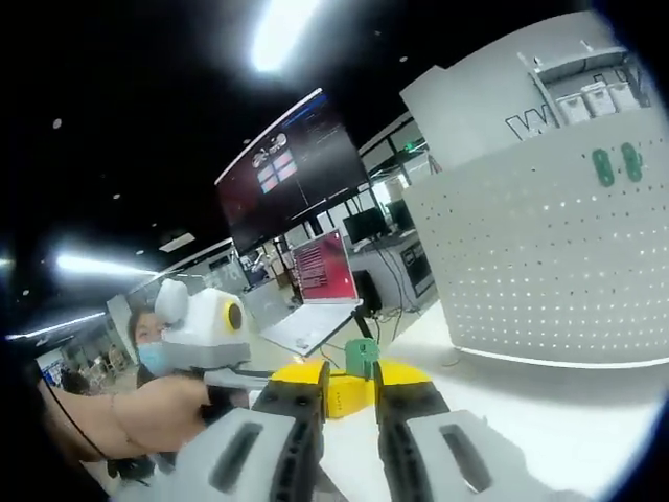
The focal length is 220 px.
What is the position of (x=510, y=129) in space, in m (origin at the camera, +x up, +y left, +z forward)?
(1.447, -1.842, 1.674)

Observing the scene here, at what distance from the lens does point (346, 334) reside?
2.49 m

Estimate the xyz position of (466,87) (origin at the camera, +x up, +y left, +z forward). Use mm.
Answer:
(2044, -1433, 1781)

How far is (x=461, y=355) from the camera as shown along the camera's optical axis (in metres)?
0.41

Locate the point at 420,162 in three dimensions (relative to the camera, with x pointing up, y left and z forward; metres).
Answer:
(1.686, -1.305, 3.554)

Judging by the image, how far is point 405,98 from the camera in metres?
2.42

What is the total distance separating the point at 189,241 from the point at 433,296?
5893 mm

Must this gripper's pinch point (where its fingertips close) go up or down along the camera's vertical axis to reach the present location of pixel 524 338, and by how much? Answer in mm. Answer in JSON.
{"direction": "down", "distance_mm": 88}

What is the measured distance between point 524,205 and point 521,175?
41 mm

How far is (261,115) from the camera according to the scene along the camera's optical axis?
2188 mm

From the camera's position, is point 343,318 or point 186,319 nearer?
point 186,319

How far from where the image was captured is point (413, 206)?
387 millimetres

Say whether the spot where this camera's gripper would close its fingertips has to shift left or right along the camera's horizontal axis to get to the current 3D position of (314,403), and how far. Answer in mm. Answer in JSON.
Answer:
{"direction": "left", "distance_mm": 23}

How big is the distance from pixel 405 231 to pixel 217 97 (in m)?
2.89

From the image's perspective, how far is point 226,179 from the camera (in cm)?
75.7

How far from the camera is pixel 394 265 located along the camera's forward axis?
256.5 cm

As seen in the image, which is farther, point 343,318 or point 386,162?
point 386,162

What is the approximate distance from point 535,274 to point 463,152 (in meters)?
2.65

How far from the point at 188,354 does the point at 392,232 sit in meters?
3.25

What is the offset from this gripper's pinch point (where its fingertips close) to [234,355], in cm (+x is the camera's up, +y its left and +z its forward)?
(-2.6, 10.5, 2.6)

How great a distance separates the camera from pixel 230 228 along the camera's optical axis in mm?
814

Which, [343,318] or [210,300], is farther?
[343,318]

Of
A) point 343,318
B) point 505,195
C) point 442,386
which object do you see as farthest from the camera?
point 343,318

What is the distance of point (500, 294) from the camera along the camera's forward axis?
30.2cm

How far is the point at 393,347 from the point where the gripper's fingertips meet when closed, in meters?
0.50

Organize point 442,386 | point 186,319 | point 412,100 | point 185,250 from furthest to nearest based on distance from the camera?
point 185,250 > point 412,100 > point 442,386 > point 186,319

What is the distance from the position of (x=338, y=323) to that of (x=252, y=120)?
2731mm
